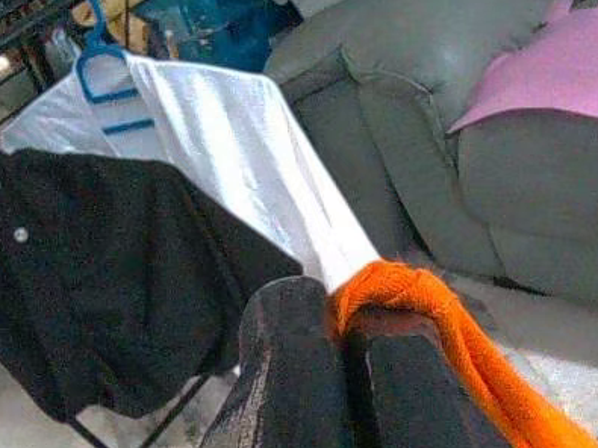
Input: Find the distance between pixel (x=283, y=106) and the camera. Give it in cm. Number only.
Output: 75.3
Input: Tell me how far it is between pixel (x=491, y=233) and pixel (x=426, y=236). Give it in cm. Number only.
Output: 17.4
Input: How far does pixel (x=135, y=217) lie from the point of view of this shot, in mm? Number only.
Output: 669
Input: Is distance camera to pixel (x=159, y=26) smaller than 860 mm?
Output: no
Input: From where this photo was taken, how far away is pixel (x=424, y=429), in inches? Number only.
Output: 2.4
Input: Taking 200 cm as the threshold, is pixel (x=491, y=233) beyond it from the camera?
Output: no
